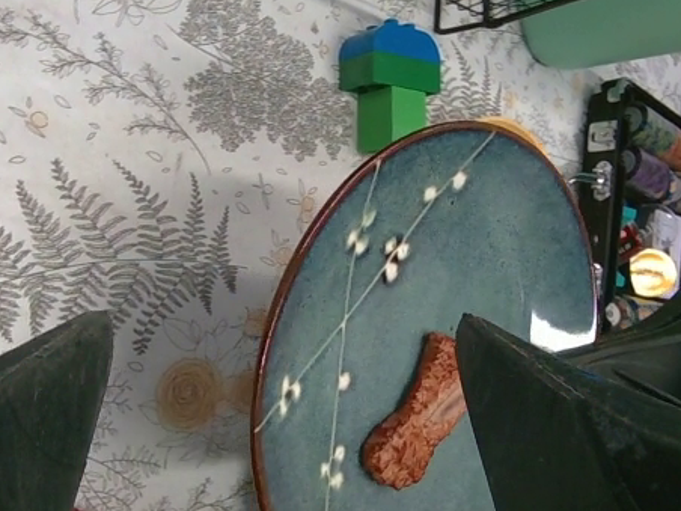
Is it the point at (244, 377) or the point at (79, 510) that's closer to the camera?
the point at (79, 510)
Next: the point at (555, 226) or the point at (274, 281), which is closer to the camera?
the point at (555, 226)
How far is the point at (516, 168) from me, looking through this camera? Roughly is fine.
approx. 27 centimetres
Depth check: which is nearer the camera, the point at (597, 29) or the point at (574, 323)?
the point at (574, 323)
